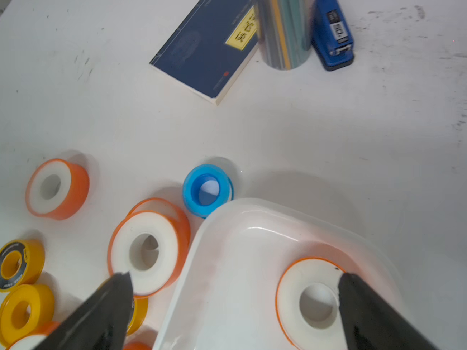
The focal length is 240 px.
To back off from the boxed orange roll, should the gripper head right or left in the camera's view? Left.
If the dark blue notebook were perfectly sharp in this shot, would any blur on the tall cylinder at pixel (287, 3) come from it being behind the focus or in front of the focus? In front of the focus.
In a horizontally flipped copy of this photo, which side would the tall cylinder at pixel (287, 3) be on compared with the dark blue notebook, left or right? Left.
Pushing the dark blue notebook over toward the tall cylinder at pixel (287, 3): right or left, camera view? Right.
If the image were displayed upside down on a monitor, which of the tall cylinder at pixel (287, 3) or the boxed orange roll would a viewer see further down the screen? The tall cylinder.
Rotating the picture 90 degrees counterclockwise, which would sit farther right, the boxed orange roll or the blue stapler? The boxed orange roll.
